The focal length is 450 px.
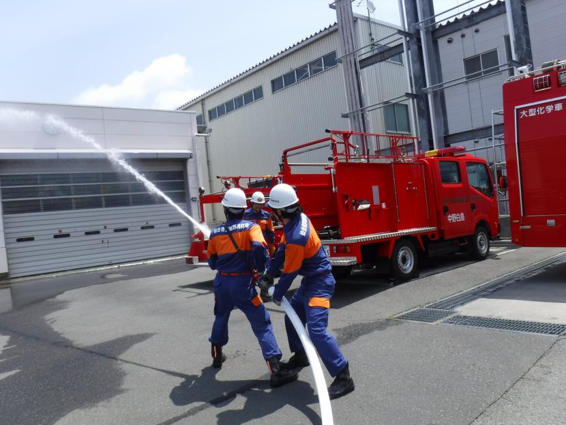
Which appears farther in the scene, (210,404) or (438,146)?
(438,146)

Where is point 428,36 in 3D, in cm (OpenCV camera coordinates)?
(473, -572, 1479)

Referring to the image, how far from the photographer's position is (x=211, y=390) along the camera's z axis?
4203 millimetres

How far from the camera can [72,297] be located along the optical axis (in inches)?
413

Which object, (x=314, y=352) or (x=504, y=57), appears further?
(x=504, y=57)

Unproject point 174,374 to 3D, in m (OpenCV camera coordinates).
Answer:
(-1.12, 1.68, 4.71)

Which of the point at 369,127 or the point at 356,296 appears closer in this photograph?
the point at 356,296

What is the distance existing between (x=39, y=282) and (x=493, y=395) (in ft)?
46.8

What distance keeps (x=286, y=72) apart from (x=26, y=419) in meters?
19.1

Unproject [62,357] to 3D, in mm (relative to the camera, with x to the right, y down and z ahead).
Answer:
(-2768, 1814, 5707)

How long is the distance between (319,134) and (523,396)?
16.8 metres

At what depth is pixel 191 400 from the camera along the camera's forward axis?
4016 millimetres

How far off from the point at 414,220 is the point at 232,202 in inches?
208

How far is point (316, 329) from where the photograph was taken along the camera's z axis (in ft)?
12.8

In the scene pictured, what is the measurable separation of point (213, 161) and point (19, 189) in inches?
479

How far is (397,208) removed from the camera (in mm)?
8617

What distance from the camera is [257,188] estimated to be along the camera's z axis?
10.1 metres

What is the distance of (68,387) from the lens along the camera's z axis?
461 cm

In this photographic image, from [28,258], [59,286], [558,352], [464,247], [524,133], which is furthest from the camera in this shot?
[28,258]

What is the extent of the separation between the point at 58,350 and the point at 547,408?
5.64m

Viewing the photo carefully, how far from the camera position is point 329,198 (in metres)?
8.95

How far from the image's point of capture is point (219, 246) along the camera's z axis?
4.58 meters

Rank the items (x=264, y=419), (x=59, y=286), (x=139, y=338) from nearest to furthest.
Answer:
(x=264, y=419), (x=139, y=338), (x=59, y=286)
